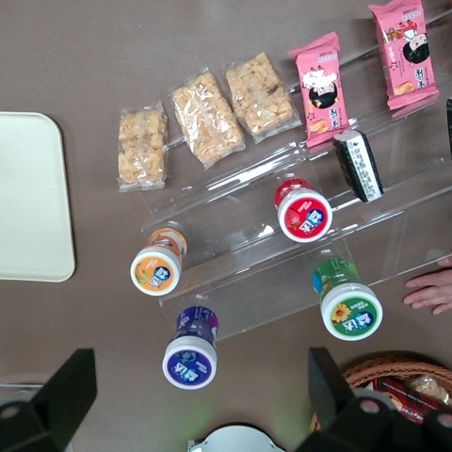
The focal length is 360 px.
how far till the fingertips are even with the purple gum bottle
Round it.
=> 19 centimeters.
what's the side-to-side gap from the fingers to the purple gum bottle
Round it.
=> Left: 3 centimeters.
